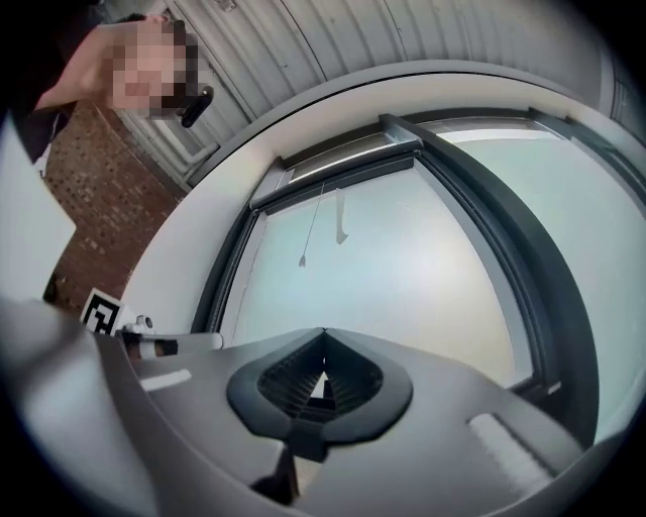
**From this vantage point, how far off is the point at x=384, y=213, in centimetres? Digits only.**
46.7

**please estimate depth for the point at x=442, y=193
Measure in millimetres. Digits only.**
382

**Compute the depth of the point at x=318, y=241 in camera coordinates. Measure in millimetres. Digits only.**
514

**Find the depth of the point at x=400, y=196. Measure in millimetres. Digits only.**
481

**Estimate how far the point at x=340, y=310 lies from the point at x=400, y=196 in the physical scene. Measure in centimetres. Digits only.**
42.4

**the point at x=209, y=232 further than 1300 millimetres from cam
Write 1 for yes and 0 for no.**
0

